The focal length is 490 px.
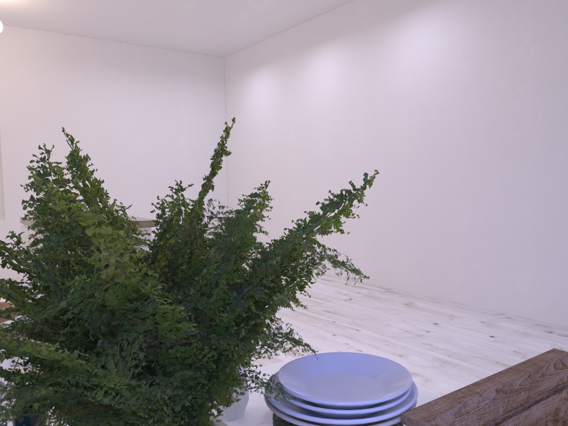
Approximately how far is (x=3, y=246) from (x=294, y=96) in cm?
571

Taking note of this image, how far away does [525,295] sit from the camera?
375cm

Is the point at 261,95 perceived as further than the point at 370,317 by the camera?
Yes

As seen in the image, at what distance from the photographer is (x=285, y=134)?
6.15 m

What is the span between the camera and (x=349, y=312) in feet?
13.2

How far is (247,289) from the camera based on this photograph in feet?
1.65

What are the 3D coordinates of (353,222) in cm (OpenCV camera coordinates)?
(74, 10, 524)

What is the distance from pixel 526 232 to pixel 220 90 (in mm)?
4918

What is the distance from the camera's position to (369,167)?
5005mm

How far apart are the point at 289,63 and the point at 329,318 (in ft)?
11.3

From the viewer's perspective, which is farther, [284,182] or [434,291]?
[284,182]

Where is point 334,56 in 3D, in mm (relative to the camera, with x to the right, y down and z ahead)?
(546, -1699, 5351)

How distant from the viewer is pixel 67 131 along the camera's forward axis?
607 centimetres

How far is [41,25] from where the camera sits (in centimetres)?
570

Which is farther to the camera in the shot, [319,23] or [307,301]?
[319,23]

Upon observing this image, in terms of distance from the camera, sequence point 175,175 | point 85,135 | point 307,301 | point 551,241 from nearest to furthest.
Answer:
1. point 551,241
2. point 307,301
3. point 85,135
4. point 175,175

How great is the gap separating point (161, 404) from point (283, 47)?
6.04 meters

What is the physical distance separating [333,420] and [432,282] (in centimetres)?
422

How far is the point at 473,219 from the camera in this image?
4.07m

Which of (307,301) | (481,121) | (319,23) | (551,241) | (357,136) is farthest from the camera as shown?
(319,23)

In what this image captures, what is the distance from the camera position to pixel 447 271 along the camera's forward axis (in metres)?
4.30

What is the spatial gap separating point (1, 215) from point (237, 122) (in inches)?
128

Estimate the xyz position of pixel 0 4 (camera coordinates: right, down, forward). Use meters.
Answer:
(-2.89, -2.12, 5.02)
